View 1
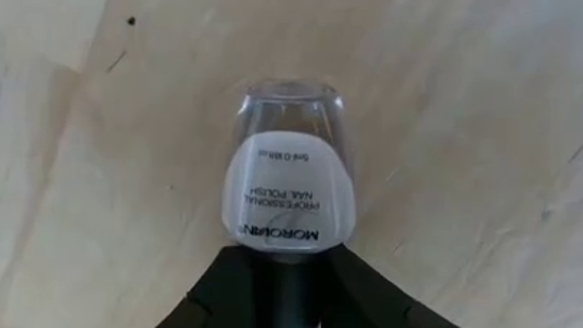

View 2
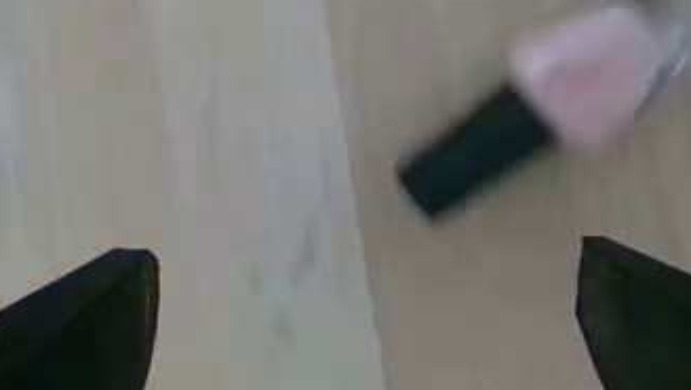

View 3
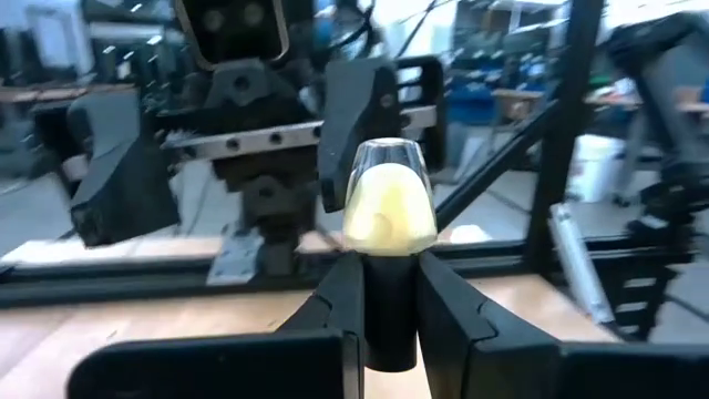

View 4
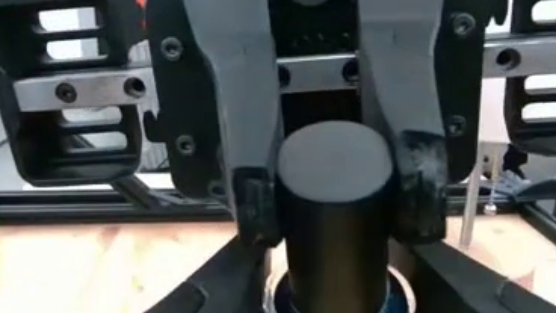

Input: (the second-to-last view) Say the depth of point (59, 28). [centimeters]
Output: Roughly 393.6cm.
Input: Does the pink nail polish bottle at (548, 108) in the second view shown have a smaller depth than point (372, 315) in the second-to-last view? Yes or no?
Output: No.
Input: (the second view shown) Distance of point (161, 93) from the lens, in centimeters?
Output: Roughly 17.4cm.
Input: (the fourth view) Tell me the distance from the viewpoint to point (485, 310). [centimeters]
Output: Roughly 6.4cm.
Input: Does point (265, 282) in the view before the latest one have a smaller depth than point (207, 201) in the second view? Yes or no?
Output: No.
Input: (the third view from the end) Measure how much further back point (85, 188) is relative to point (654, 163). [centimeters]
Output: Roughly 4.1cm.
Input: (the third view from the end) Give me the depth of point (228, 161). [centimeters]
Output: Roughly 17.1cm.
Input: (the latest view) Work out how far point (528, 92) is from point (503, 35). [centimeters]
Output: Roughly 2.0cm.
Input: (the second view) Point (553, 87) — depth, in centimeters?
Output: Roughly 14.5cm.
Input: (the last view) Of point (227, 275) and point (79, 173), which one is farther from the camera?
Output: Point (79, 173).
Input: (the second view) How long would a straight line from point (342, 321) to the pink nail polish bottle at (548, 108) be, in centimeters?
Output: Roughly 6.9cm.
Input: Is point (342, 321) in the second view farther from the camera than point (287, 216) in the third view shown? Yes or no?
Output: No.
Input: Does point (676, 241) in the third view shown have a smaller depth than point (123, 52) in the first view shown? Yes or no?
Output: No.
